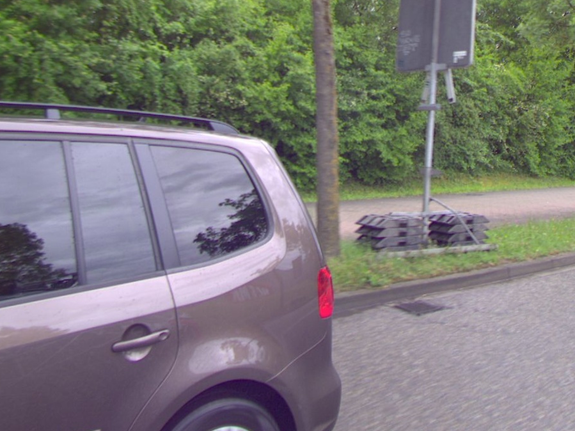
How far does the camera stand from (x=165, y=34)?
49.3ft

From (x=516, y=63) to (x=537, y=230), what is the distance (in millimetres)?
17161

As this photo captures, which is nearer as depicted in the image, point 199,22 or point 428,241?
point 428,241

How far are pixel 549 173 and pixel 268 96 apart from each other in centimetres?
1452

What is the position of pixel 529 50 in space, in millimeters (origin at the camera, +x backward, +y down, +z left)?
(-23249, -6003, -9248)

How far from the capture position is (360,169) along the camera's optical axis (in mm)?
18185

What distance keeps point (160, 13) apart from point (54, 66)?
3332 millimetres

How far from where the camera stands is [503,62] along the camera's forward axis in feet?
69.9

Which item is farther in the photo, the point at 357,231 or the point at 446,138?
the point at 446,138

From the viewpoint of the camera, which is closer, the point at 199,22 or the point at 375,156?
the point at 199,22

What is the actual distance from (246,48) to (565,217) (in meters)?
7.59

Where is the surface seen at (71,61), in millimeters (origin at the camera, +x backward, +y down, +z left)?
(-11916, -2787, 4029)

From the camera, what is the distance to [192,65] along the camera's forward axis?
13977 millimetres

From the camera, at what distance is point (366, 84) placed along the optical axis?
56.6ft

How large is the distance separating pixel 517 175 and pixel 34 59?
17199 millimetres

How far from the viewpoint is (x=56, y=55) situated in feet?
37.3

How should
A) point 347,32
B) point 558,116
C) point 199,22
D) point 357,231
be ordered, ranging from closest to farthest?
point 357,231 → point 199,22 → point 347,32 → point 558,116

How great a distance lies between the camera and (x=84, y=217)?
10.2 ft

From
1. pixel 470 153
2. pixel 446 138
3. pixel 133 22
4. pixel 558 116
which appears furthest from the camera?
pixel 558 116

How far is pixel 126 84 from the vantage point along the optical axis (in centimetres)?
1311

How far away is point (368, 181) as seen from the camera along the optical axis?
18111 mm

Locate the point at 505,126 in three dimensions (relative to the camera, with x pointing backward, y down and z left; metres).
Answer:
(-22.56, -3.11, -7.97)

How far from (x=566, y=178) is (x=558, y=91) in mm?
3274
